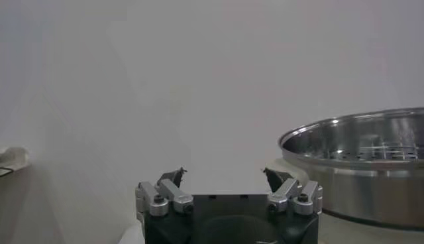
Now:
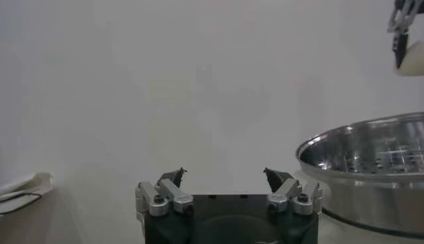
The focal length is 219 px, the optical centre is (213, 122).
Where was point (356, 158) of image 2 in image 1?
[339, 151]
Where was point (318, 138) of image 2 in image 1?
[304, 128]
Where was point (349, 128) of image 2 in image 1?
[335, 121]
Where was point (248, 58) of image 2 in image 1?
[240, 44]
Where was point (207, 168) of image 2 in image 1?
[190, 154]
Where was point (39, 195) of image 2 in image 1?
[11, 170]
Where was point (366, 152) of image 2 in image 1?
[350, 146]
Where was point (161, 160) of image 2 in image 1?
[144, 142]
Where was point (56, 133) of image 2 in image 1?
[34, 107]
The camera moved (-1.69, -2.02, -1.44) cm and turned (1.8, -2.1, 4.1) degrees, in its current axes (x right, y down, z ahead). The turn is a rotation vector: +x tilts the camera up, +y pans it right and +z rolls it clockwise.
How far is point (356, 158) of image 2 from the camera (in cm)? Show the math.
Same point in image 1: (339, 151)
Lens distortion: small
Corrected for the turn = (339, 151) rotated by (-1.8, 2.1, -4.1) degrees = (353, 149)
Parallax in y = 149 − 158 = -9 px, too small to triangulate
Estimated depth ≈ 44.4 cm
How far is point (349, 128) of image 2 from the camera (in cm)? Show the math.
Same point in image 1: (335, 121)
Lens distortion: small
Corrected for the turn = (335, 121) rotated by (-1.8, 2.1, -4.1) degrees = (346, 119)
Parallax in y = 119 − 128 = -9 px, too small to triangulate
Estimated depth ≈ 46.2 cm
